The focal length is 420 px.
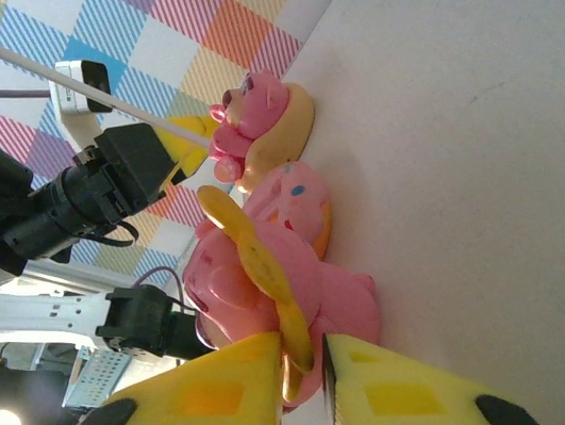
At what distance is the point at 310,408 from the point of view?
13.2 centimetres

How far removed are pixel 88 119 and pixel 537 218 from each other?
350 mm

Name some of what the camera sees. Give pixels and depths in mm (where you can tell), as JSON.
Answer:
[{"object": "ring donut", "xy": [304, 201]}, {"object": "shelf", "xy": [494, 153], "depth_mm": 103}]

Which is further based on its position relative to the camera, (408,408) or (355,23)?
(355,23)

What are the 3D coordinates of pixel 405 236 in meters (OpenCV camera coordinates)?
(0.036, 0.007, 0.121)

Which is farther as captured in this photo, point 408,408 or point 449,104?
point 449,104

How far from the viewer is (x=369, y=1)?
0.641 ft

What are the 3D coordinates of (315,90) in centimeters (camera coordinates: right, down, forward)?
(1.7, -6.4, 21.5)

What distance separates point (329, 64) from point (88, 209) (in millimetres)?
241

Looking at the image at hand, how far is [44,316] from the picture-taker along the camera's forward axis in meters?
0.534

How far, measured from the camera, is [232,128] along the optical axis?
0.200 metres

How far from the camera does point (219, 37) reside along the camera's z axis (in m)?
0.676

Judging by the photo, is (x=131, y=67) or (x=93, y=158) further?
(x=131, y=67)

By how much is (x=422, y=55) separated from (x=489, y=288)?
88mm

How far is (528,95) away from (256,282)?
0.080m

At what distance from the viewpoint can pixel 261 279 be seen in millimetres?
91

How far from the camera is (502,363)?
84 mm

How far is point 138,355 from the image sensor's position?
1.832ft
